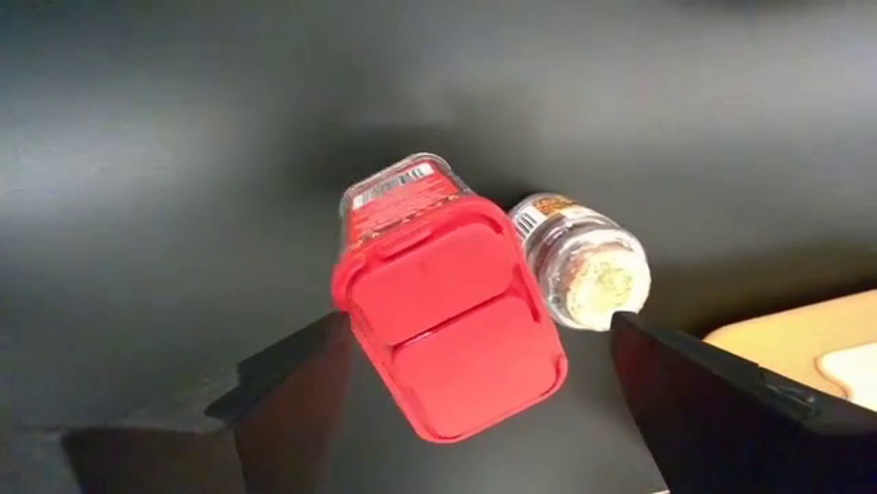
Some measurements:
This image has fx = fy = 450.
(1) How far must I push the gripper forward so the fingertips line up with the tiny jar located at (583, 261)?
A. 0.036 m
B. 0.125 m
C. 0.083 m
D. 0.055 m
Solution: A. 0.036 m
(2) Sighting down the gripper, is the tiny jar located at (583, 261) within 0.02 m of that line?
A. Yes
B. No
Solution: B. No
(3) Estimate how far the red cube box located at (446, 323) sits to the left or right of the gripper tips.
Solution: Left by 0.009 m.
